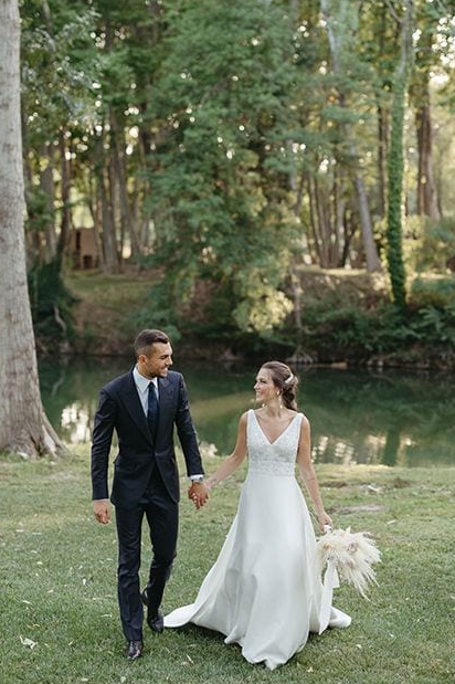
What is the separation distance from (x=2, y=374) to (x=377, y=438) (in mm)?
10499

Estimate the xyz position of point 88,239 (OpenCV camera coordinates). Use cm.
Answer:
(-709, -525, 5330)

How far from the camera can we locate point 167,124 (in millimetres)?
34692

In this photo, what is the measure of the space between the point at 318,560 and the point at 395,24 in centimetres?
3450

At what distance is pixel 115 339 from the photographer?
39.1 meters

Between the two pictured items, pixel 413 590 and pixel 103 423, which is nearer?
pixel 103 423

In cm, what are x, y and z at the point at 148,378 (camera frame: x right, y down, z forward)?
(-51, 23, 674)

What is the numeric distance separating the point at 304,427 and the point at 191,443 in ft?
2.68

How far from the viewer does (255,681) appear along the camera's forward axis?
20.8 ft

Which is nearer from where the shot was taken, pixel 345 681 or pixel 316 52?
pixel 345 681

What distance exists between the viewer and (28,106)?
60.7 ft

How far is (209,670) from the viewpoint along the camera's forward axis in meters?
6.52

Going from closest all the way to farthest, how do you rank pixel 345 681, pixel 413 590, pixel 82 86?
pixel 345 681
pixel 413 590
pixel 82 86

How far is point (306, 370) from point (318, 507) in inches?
1137

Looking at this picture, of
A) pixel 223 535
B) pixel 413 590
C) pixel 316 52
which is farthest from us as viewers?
pixel 316 52

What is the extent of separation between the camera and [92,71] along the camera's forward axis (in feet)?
80.9

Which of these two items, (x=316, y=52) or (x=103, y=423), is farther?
(x=316, y=52)

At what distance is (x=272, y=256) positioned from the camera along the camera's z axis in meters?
32.3

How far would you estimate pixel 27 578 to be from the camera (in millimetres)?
8470

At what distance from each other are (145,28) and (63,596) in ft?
118

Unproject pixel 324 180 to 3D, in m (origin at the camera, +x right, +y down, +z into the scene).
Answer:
(3.16, -5.27, 34.14)

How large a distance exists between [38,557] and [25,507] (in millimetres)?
2544

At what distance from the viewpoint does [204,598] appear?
7241mm
